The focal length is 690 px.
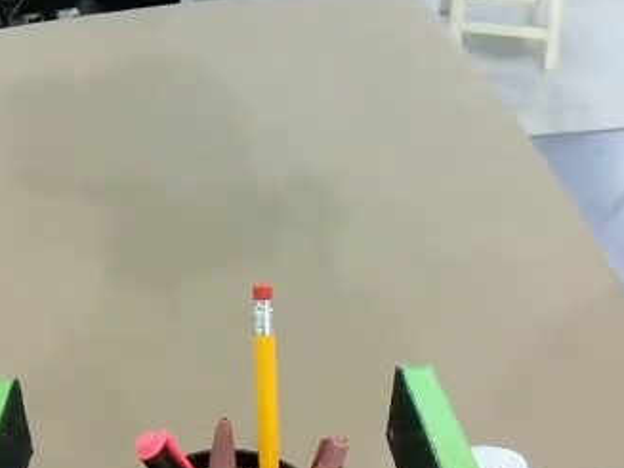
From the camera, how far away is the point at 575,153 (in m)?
2.18

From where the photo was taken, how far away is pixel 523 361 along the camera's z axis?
40.4cm

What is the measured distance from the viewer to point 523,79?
8.182 feet

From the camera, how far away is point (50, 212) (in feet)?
1.63

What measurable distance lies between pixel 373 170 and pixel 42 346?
0.918ft

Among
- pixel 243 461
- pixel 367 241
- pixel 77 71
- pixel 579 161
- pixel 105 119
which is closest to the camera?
pixel 243 461

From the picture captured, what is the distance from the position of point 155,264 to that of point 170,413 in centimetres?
12.1

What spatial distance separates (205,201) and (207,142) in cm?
7.6

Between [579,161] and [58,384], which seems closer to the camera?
[58,384]

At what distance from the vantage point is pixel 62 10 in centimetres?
272.0

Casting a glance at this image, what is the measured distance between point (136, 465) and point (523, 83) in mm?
2393

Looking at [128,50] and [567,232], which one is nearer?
[567,232]

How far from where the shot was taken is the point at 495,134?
579 mm

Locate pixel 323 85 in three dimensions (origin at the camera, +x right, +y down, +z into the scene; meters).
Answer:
(0.012, -0.138, 0.635)

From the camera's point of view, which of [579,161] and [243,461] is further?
[579,161]

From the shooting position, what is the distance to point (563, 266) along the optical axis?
46.3 cm

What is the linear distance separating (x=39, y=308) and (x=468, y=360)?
0.27 metres

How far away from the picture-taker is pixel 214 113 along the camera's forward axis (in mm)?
598

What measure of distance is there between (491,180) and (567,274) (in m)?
0.11

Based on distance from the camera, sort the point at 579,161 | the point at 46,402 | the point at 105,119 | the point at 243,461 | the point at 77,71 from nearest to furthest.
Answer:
the point at 243,461
the point at 46,402
the point at 105,119
the point at 77,71
the point at 579,161

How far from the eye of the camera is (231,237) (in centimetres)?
48.1

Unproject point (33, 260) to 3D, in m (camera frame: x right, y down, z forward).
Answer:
(-0.195, 0.020, 0.459)

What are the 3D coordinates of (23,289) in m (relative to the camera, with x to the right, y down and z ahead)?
(-0.193, 0.039, 0.439)
